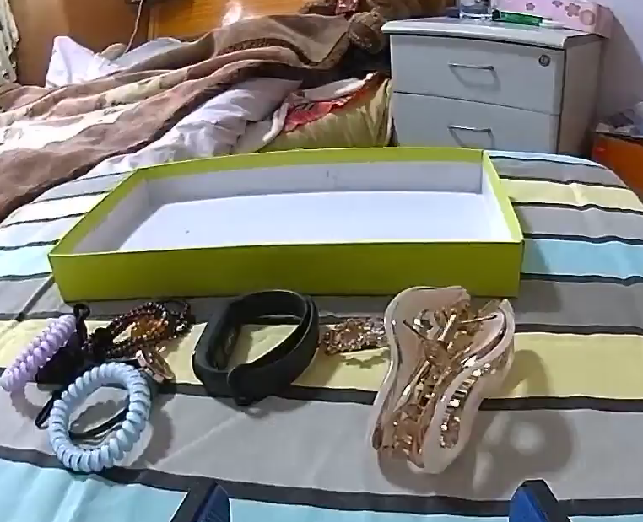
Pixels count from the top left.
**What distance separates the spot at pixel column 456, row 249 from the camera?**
0.256 m

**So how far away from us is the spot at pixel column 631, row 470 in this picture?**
0.160 m

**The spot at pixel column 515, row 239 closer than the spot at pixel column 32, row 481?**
no

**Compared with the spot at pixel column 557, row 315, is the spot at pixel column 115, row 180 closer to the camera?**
no

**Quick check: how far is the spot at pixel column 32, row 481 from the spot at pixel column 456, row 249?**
0.227 m

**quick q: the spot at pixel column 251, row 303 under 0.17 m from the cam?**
no

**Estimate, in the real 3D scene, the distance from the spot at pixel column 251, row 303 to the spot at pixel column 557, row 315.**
0.157 m

